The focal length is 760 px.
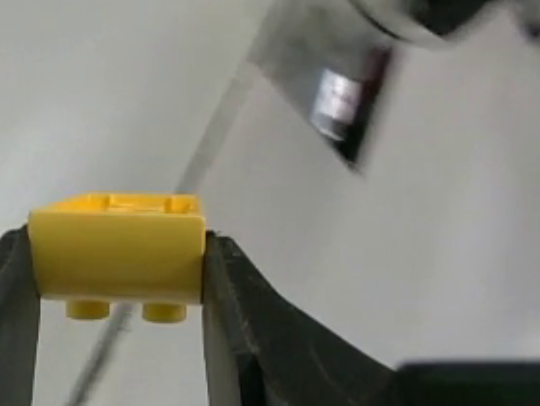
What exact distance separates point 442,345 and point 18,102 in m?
0.40

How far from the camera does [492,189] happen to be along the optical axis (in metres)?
0.73

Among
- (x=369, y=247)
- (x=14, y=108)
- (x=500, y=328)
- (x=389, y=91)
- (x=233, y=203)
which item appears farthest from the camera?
(x=500, y=328)

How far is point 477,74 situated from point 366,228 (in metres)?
0.25

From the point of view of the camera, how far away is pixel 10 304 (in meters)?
0.11

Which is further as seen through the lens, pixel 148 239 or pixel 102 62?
pixel 102 62

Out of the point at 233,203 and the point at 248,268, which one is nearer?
the point at 248,268

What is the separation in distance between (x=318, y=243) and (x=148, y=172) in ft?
0.49

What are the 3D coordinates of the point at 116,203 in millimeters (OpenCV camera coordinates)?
(-29, 0, 139)

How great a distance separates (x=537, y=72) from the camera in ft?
2.76

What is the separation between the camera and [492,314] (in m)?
0.70

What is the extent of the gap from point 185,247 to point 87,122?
0.31 meters

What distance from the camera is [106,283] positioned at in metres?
0.13

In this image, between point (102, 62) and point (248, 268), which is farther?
point (102, 62)

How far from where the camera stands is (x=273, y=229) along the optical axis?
1.682 ft

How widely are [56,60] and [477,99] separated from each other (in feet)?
1.49

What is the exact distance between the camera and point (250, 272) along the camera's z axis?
0.396 feet

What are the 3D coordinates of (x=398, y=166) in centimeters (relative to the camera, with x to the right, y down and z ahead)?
(10.1, -3.0, 62.9)

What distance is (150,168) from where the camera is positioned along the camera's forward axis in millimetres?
449

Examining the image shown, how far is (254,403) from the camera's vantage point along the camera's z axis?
78mm

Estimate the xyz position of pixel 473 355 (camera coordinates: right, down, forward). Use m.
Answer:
(0.166, 0.125, 0.665)

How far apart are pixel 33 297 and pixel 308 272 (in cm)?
40.9

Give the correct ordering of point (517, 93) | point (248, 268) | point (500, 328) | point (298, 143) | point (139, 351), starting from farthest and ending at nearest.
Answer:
point (517, 93) > point (500, 328) > point (298, 143) > point (139, 351) > point (248, 268)
